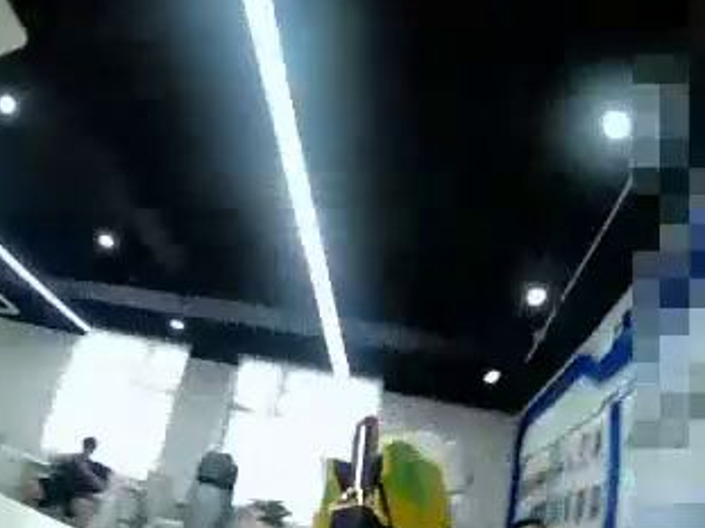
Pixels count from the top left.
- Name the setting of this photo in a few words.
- An indoor room with a black ceiling
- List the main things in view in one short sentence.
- A dark ceiling with strip lights and round lights, bright windows, a seated person, a yellow and green object, and a blue and white wall display are in view.
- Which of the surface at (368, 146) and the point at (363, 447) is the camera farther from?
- The surface at (368, 146) is further away.
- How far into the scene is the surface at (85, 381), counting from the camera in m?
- The camera is 4.82 m from the surface at (85, 381).
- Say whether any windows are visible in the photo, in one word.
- Yes
